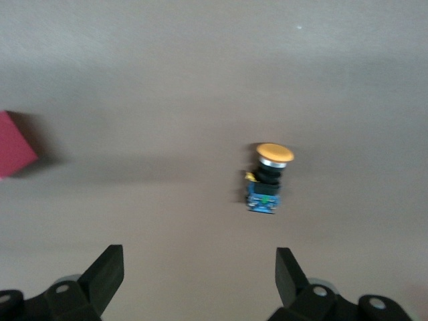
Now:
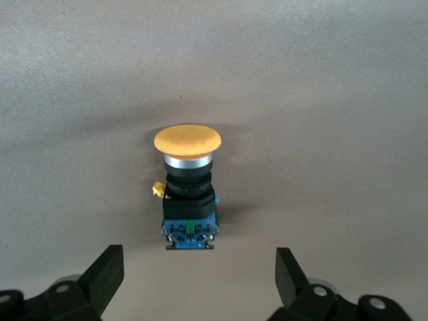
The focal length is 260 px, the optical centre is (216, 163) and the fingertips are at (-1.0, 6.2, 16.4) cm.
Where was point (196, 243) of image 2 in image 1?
[265, 209]
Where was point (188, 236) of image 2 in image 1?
[262, 204]
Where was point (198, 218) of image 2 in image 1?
[270, 195]
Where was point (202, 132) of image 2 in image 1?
[284, 150]
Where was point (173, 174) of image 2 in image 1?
[263, 167]
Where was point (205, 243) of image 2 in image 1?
[270, 210]
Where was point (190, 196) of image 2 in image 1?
[268, 182]
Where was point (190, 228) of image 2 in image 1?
[264, 200]
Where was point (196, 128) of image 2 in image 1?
[281, 148]
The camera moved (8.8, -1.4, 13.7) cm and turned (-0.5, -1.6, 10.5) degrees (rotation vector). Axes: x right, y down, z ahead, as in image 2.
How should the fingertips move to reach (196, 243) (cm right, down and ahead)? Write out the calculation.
Match in image 1: (265, 209)
Lens distortion: small
Without the rotation = (265, 209) rotated by (0.5, 1.6, -10.5) degrees = (280, 197)
Parallax in x = 280 − 196 = 84 px
Pixels from centre = 280 − 216 = 64 px
Depth = (focal length × move right − pixels from centre × move ahead) ÷ parallax = (260 × 8.8 − 64 × 13.7) ÷ 84 = (2288 − 876.8) ÷ 84 = 1411.2 ÷ 84 = 16.8 cm
Right of the camera = (x − centre x) × depth ÷ focal length = (196 − 216) × 16.8 ÷ 260 = -1.3 cm
Down from the camera = (y − centre y) × depth ÷ focal length = (243 − 163) × 16.8 ÷ 260 = 5.2 cm
From the fingertips = (right, down, depth) − fingertips = (-1.3, 5.2, 16.8) − (-1.0, 6.2, 16.4) = (-0.3, -1.0, 0.4) cm
Would closing now pinch that exact spot? maybe
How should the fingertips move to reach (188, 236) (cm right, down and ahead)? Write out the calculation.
Match in image 1: (262, 204)
Lens distortion: small
Without the rotation = (262, 204) rotated by (0.5, 1.6, -10.5) degrees = (276, 192)
Parallax in x = 276 − 188 = 88 px
Pixels from centre = 276 − 216 = 60 px
Depth = (focal length × move right − pixels from centre × move ahead) ÷ parallax = (260 × 8.8 − 60 × 13.7) ÷ 88 = (2288 − 822) ÷ 88 = 1466 ÷ 88 = 16.7 cm
Right of the camera = (x − centre x) × depth ÷ focal length = (188 − 216) × 16.7 ÷ 260 = -1.8 cm
Down from the camera = (y − centre y) × depth ÷ focal length = (236 − 163) × 16.7 ÷ 260 = 4.7 cm
From the fingertips = (right, down, depth) − fingertips = (-1.8, 4.7, 16.7) − (-1.0, 6.2, 16.4) = (-0.8, -1.5, 0.3) cm
Would closing now pinch that exact spot? maybe
